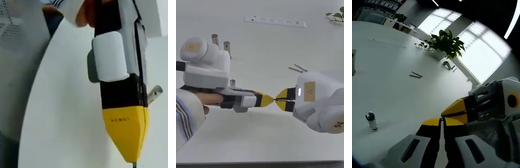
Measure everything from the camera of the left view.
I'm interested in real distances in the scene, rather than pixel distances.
distance from the point at (111, 46) to the point at (155, 68)?
=> That's roughly 26.0 cm.
distance from the point at (47, 80) to the point at (38, 127)?
=> That's roughly 7.6 cm.
distance from the point at (30, 130) to the point at (149, 162)?
=> That's roughly 17.4 cm.
Going by depth from the camera, is the point at (111, 46) the nearer one relative to the point at (155, 68)? Write 1 for yes and 0 for no.
=> 1
Out of the point at (128, 139) and the point at (38, 127), which one is the farther away?
=> That's the point at (38, 127).
Give the depth of the point at (149, 162) relative to the camera.
=> It's about 17.4 cm away.
